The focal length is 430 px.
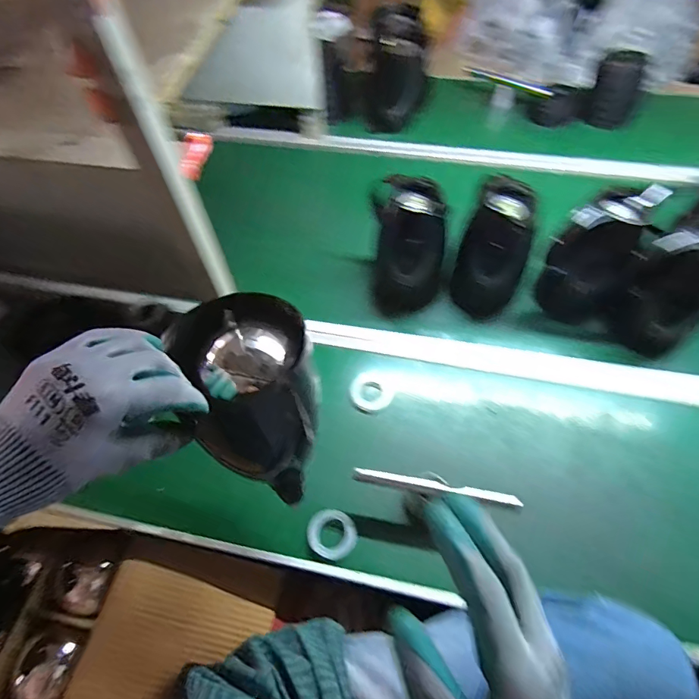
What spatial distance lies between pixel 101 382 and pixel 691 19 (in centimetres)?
208.7

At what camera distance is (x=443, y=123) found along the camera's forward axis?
3.531 ft

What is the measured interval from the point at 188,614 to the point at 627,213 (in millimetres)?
873

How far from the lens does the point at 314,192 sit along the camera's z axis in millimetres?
992

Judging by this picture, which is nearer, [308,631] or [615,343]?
[308,631]

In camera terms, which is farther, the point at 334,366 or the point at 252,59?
the point at 252,59

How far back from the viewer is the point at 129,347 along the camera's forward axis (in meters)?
0.296

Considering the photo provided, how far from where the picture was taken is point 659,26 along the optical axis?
144.1cm

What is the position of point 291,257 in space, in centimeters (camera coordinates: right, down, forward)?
(-14.1, -22.4, 103.7)

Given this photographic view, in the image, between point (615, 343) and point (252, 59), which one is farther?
point (252, 59)

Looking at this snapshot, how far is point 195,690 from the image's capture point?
0.413 meters

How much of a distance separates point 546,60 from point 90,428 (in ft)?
6.465

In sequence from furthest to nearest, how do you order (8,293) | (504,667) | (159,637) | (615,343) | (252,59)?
(252,59) → (615,343) → (8,293) → (159,637) → (504,667)

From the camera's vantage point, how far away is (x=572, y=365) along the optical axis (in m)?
0.683

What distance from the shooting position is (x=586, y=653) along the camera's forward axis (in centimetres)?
38.4

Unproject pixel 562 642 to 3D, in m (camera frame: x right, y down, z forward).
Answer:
(0.200, 0.274, 0.399)

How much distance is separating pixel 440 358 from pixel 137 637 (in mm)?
580

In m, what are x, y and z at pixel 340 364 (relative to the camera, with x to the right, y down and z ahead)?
(-0.014, 0.024, 0.685)

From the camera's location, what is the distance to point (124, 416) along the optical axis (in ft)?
0.880

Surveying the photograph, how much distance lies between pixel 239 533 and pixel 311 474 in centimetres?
13.3

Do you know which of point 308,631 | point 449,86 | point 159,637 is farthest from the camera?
point 449,86

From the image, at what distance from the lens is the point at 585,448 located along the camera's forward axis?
2.045 feet

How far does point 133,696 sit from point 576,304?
0.863 metres
